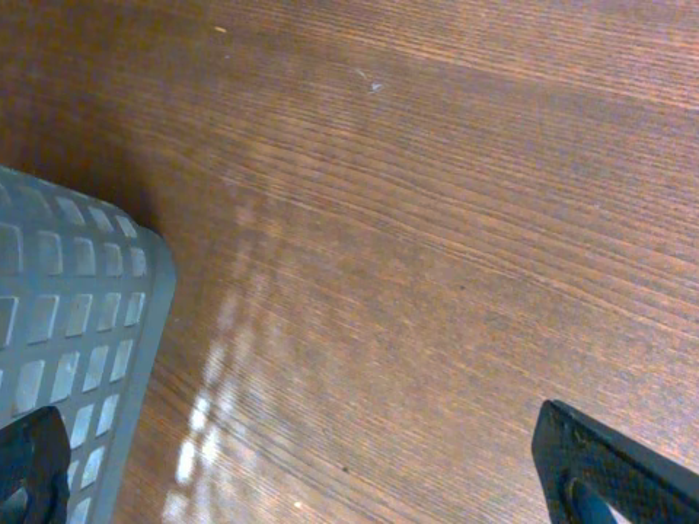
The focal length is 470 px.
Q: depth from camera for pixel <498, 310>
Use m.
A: The camera is 0.268 m from pixel <498, 310>.
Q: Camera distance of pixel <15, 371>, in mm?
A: 203 mm.
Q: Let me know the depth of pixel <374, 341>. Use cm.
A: The camera is 28.9 cm from pixel <374, 341>.
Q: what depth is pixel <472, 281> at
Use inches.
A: It's 10.8 in away.
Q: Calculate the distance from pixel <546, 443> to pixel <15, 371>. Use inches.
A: 8.7 in
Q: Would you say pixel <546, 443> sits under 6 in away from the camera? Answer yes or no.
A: yes
